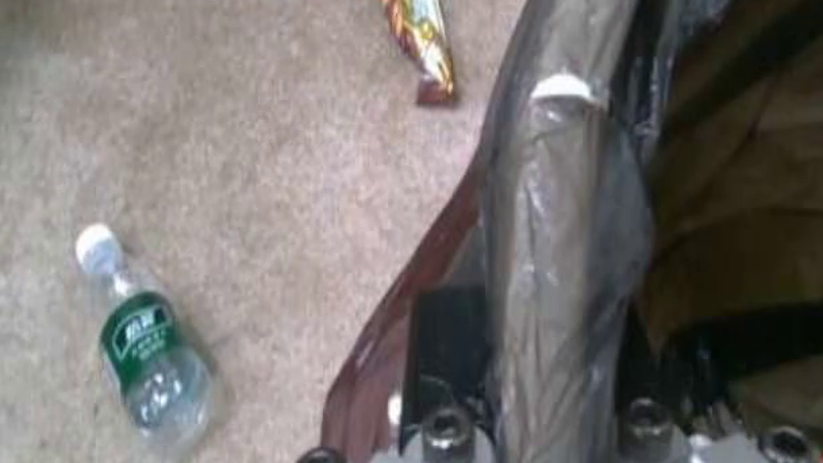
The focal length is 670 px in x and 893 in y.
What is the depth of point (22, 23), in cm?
76.6
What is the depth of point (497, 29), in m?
0.73
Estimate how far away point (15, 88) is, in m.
0.72
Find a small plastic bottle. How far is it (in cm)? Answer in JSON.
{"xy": [157, 370], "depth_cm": 51.8}
